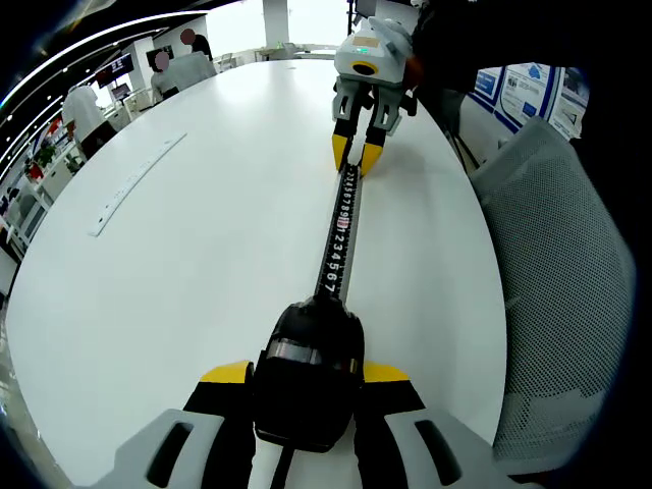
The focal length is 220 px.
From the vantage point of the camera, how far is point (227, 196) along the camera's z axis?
0.25 meters

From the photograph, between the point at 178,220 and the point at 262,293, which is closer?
the point at 262,293

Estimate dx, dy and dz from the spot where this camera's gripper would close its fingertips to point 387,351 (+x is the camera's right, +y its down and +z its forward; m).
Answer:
(0.054, 0.017, 0.040)

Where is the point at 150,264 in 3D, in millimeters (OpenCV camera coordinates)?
(-192, 7, 198)

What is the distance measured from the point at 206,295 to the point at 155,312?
0.211ft

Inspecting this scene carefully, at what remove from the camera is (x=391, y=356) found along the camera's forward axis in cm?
15.4

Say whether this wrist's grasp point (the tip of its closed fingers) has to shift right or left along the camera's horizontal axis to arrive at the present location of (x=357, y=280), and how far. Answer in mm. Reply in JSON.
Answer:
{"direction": "right", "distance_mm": 33}

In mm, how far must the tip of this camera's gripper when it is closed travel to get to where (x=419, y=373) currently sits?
94

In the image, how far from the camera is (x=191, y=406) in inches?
2.20

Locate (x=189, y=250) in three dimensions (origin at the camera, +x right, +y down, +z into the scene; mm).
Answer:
(-136, -9, 207)

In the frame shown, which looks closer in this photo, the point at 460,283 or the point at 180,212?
the point at 460,283

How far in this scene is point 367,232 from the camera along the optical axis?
217mm

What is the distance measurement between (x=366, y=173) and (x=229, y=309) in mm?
221

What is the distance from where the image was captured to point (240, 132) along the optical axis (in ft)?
1.14

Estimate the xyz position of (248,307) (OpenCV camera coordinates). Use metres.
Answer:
(-0.058, 0.042, 0.176)

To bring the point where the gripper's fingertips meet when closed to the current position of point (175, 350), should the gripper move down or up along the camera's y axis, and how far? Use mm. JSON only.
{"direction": "down", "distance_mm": 25}

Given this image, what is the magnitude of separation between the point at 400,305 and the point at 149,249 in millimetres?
287

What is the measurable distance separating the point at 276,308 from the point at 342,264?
70 mm

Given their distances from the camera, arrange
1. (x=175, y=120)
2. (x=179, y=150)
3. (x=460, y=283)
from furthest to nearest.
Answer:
(x=175, y=120), (x=179, y=150), (x=460, y=283)

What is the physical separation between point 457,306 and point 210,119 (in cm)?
61.1

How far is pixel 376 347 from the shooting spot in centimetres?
15.8

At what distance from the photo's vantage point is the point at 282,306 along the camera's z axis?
177 mm

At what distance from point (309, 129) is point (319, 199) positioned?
7.56 inches

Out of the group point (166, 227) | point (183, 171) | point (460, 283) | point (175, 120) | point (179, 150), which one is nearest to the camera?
point (460, 283)

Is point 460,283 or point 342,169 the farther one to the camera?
point 342,169

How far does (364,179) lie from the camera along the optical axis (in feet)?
0.85

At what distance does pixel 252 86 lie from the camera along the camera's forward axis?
58.8 cm
